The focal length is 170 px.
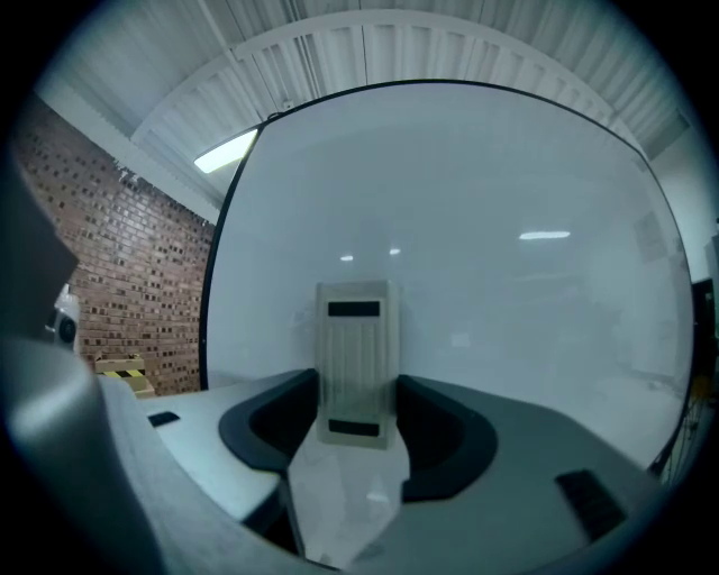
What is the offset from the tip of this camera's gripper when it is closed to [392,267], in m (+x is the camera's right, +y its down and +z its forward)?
(0.035, -0.065, 0.024)

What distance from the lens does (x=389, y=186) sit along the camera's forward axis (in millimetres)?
161

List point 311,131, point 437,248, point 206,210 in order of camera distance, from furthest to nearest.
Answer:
point 206,210, point 311,131, point 437,248

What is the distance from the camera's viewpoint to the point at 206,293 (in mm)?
191

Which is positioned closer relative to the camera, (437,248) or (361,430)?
(361,430)

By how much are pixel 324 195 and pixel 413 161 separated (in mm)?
109

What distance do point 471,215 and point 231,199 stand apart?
0.324m

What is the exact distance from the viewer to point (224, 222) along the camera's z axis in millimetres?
210

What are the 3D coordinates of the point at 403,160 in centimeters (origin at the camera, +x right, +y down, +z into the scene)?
(5.3, -13.9, 16.3)

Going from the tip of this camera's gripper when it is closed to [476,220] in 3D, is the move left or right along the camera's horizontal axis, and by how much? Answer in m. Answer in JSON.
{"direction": "right", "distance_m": 0.117}

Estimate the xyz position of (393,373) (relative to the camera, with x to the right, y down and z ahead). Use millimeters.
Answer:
(21, 51, 89)

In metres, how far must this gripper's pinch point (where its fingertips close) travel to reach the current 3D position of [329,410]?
0.032

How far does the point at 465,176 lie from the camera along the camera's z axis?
0.466 ft

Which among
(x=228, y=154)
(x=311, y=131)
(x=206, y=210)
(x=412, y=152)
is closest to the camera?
(x=412, y=152)

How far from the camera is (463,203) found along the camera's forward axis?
0.452ft

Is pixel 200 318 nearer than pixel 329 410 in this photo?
No

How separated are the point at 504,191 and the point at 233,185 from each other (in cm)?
38.3

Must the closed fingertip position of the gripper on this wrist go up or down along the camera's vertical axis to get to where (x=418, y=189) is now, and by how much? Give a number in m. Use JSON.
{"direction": "up", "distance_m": 0.148}

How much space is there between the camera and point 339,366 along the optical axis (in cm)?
9.4

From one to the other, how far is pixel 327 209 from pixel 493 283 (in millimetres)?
173

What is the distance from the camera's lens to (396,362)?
91mm

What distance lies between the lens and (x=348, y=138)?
190 mm

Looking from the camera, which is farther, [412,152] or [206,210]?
[206,210]

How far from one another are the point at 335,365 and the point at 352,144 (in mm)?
250

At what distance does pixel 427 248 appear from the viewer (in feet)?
0.419

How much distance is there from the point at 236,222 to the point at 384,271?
22.0 cm

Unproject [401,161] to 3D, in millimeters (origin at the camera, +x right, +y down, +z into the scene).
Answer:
(50, -138, 163)
